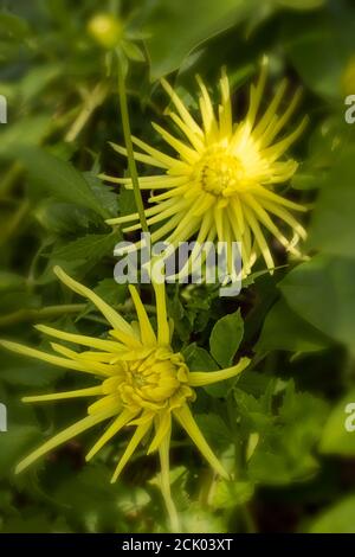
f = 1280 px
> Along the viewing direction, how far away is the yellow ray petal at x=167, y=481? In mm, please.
around 687 mm
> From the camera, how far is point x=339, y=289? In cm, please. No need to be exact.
around 59 cm
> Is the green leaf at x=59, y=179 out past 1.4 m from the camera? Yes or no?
no
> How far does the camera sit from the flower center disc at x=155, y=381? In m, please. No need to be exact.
around 0.67 m
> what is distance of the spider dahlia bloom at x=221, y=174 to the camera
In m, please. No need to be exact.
around 0.72 m
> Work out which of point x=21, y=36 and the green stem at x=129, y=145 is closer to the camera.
the green stem at x=129, y=145
